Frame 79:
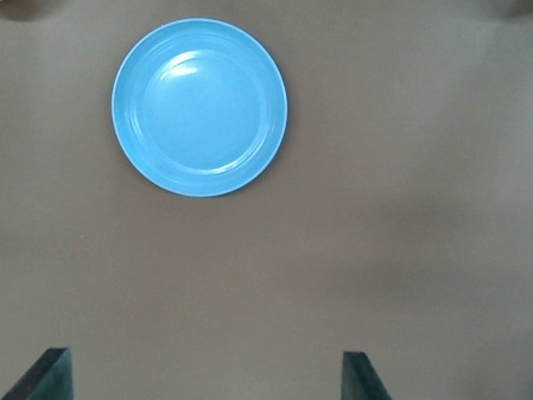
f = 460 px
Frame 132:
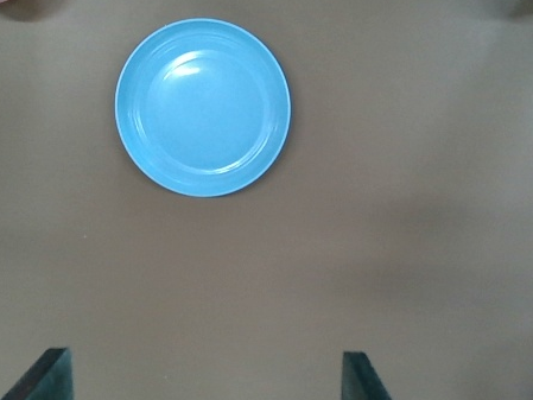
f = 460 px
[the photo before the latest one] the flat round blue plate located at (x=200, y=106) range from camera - 0.533 m.
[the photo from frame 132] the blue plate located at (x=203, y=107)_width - 0.202 m.
